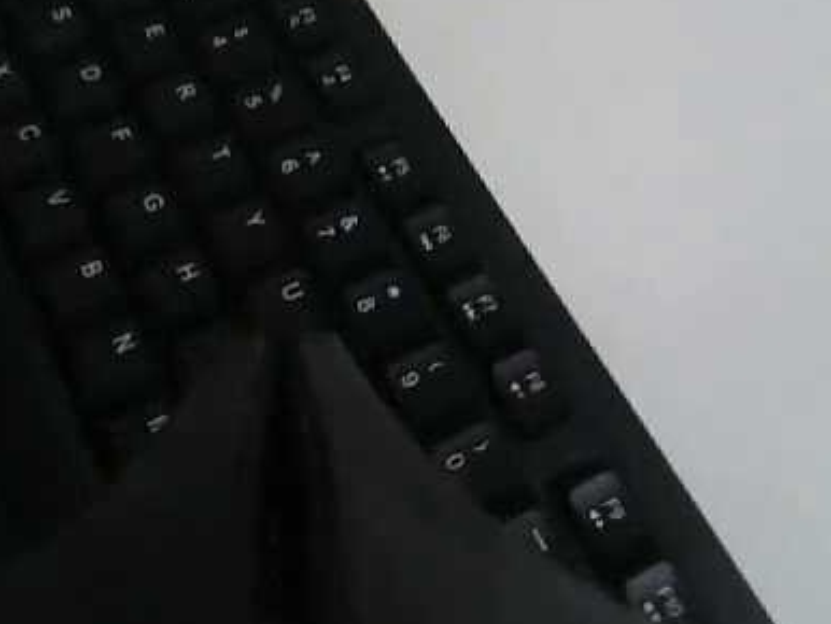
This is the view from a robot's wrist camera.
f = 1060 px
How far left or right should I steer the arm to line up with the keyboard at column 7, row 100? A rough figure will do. Left: 6 cm
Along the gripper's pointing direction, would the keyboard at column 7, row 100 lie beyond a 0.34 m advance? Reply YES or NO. NO
